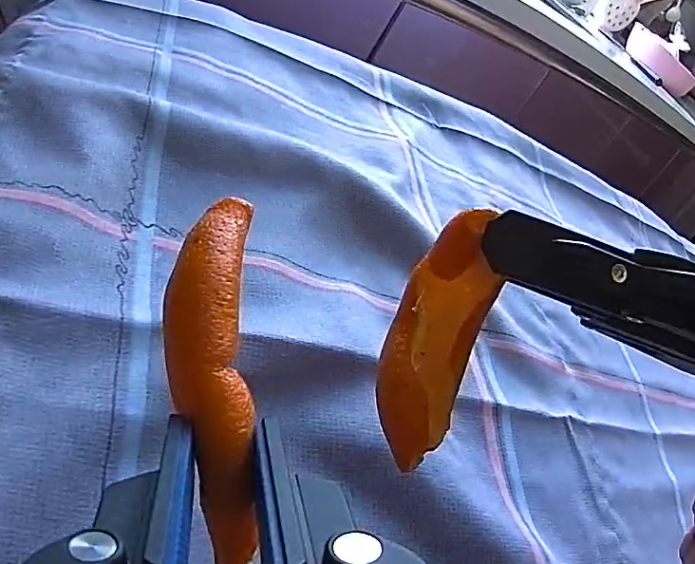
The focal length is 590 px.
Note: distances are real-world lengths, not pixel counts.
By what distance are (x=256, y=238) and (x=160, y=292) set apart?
0.060 m

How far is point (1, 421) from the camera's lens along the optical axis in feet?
0.464

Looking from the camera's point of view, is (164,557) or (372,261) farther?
(372,261)

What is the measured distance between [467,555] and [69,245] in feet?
0.622

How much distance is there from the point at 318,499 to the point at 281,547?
14 mm

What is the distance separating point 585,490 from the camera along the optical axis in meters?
0.272

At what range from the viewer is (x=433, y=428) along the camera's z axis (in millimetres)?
175

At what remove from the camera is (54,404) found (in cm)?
15.4

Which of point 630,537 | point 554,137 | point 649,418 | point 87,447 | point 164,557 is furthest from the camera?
point 554,137

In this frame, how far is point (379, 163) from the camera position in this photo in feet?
1.162

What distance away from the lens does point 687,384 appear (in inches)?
17.03

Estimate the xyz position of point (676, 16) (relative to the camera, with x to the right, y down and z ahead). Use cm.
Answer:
(115.5, -85.9, 159.2)

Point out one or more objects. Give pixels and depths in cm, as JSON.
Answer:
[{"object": "tablecloth", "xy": [43, 149], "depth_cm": 21.4}]

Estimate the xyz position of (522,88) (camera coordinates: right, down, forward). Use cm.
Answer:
(30.8, -32.0, 92.5)

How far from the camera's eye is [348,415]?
0.694 feet

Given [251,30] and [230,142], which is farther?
[251,30]

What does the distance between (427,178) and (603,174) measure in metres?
1.080

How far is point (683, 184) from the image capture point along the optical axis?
1.550 meters
